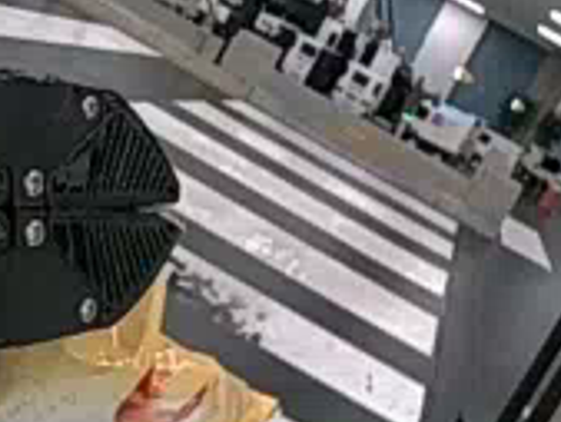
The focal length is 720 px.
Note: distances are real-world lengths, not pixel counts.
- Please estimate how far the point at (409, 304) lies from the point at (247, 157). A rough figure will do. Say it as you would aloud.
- One hundred sixty-seven centimetres
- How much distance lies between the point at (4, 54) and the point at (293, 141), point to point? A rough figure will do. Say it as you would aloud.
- Two hundred thirty-nine centimetres
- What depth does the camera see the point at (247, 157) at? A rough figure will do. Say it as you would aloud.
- Four hundred seventy-nine centimetres
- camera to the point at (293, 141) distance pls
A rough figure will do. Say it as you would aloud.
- Six hundred two centimetres
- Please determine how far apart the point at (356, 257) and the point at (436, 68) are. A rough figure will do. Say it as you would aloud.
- Five hundred fifty-four centimetres
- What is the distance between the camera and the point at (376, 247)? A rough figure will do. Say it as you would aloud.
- Four hundred twenty-eight centimetres
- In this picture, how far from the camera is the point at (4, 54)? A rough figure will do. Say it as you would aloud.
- Four hundred thirty centimetres
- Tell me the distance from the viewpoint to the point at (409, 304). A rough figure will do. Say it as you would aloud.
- Three hundred sixty-one centimetres
